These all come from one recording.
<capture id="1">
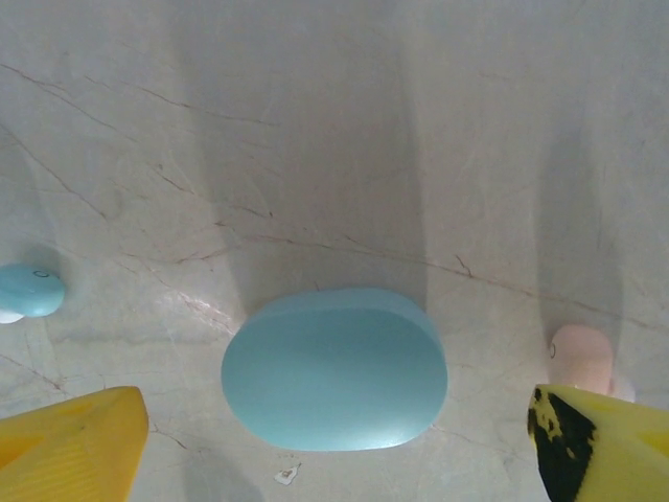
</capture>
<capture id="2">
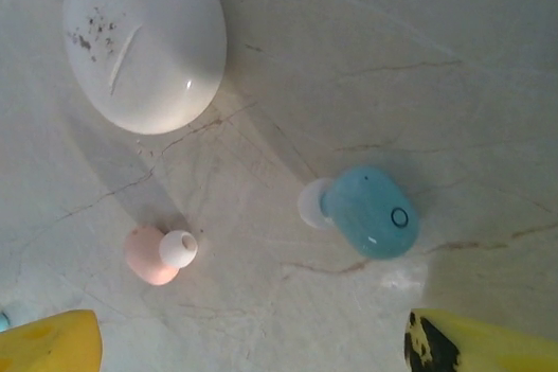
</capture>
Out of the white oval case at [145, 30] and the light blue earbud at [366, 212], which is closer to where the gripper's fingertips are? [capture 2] The light blue earbud.
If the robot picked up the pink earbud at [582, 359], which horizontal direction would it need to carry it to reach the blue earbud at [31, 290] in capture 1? Left.
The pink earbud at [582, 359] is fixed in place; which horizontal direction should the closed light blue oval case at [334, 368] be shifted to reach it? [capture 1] Right.
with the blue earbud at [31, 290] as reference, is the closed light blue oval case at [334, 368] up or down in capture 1 Down.
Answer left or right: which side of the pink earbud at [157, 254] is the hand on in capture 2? Right.
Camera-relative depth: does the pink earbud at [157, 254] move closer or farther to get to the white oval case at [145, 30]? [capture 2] Closer.
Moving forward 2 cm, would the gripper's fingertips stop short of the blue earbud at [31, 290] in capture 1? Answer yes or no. Yes.
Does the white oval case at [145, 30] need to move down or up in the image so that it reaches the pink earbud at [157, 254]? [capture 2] Down.
